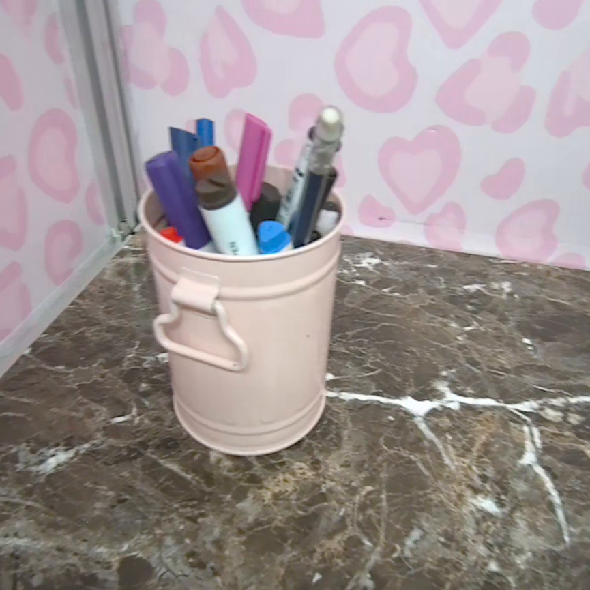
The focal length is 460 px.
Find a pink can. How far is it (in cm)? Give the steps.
Pixel: (241, 329)
Opposite edges: (152, 322), (330, 323)
Size in pixels = sqrt((330 - 152)**2 + (323 - 322)**2) = 178 px
Real size ~ 8.3 cm
Distance = focal length * real size / size in pixels = 460 * 8.3 / 178 = 21.4 cm
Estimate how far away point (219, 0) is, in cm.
37.6
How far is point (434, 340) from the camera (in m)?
0.331
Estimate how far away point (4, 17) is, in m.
0.325
